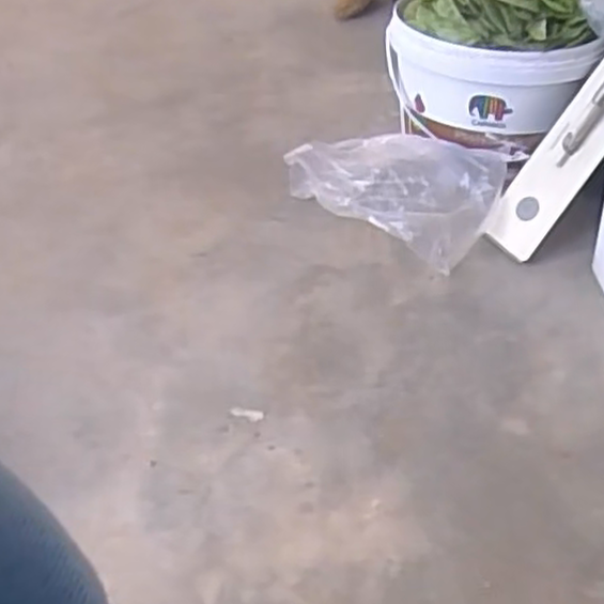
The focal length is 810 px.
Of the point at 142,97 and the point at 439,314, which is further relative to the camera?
the point at 142,97

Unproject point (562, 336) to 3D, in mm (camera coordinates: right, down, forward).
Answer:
(362, 48, 1108)

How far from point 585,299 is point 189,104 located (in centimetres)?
83.6

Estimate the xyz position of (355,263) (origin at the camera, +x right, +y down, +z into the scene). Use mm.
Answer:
(82, -60, 1240)

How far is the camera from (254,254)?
1272 mm

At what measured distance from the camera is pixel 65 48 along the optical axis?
5.537 ft

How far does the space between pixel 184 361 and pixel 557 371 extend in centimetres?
50.2

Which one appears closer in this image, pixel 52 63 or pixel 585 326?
pixel 585 326

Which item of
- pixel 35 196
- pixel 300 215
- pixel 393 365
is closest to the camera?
pixel 393 365

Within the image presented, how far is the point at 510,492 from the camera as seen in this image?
0.97m

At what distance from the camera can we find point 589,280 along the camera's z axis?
3.752 ft

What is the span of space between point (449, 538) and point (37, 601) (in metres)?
0.81

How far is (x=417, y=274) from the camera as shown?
1.20 metres

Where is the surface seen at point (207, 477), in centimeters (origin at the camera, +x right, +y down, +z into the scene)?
(-10.8, 20.4, 103.0)

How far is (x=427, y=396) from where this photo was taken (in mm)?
1068

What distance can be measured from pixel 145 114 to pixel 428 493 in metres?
0.95

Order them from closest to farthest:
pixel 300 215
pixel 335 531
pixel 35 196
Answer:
pixel 335 531, pixel 300 215, pixel 35 196

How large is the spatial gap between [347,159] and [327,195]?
0.07 meters

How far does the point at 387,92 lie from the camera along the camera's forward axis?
5.079ft

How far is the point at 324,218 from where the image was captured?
4.198 feet

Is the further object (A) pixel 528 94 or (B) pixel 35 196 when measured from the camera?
(B) pixel 35 196

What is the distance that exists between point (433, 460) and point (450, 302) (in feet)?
0.82

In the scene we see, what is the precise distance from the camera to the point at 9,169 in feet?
4.78
